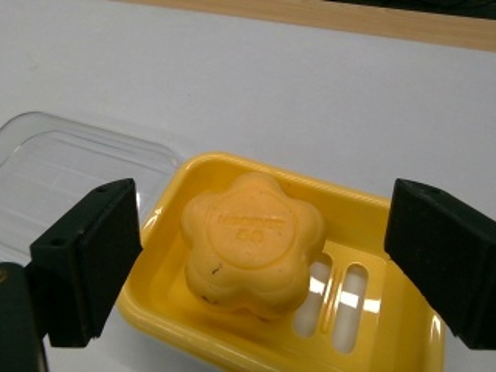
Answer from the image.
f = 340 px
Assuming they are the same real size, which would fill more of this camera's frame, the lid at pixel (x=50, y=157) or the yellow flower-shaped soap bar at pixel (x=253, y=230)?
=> the yellow flower-shaped soap bar
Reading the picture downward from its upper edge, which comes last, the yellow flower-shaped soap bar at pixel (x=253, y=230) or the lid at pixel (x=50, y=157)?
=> the yellow flower-shaped soap bar
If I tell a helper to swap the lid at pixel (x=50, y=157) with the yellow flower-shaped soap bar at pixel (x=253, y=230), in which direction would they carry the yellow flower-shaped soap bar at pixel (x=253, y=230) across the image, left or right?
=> left
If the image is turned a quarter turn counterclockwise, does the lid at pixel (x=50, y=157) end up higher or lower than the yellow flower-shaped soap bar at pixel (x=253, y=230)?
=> lower
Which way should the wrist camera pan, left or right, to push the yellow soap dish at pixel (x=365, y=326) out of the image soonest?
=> left
